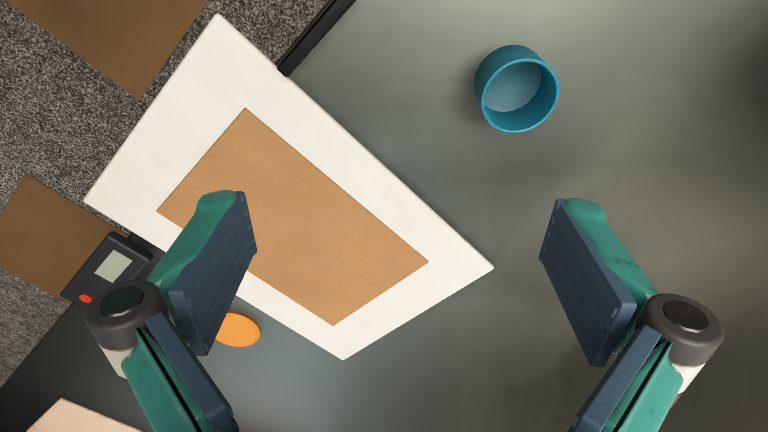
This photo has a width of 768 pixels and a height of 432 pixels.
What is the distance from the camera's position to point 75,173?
141.2 centimetres

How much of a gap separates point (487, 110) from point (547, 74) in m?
0.06

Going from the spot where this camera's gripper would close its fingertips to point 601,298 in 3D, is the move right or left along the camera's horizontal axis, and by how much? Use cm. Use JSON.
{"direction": "right", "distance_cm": 4.8}

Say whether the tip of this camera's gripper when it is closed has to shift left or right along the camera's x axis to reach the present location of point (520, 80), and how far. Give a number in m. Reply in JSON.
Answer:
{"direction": "right", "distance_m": 0.130}

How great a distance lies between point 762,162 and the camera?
455 mm

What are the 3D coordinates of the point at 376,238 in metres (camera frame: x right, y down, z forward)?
(-0.009, 0.028, 0.519)

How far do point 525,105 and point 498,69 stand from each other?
0.08 m

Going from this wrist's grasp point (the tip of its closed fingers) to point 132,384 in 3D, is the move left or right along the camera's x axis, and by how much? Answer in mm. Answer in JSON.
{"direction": "left", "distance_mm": 57}

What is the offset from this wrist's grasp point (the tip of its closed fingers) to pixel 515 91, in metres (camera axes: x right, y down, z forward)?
(0.127, -0.127, 0.278)

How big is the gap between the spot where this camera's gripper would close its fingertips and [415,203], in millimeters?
354

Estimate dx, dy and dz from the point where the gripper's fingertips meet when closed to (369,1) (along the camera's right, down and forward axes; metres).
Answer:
(-0.018, -0.196, 0.236)

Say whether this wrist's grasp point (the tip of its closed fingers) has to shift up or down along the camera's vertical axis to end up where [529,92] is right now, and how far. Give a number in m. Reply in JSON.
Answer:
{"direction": "up", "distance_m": 0.126}

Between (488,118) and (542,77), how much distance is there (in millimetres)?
75

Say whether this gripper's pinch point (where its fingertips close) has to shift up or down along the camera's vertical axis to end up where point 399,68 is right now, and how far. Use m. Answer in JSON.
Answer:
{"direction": "up", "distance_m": 0.148}

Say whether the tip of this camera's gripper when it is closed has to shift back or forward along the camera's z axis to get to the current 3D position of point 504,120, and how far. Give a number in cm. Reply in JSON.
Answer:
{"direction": "forward", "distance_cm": 27.1}

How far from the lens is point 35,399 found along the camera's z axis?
77.9cm

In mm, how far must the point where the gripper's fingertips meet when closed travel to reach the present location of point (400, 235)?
382

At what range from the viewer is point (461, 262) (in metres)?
0.54

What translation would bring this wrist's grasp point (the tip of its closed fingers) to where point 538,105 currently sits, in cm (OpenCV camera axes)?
(14.4, -10.9, 26.2)

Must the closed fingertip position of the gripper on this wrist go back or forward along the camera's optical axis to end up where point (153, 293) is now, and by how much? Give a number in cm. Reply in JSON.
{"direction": "back", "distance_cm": 4.4}
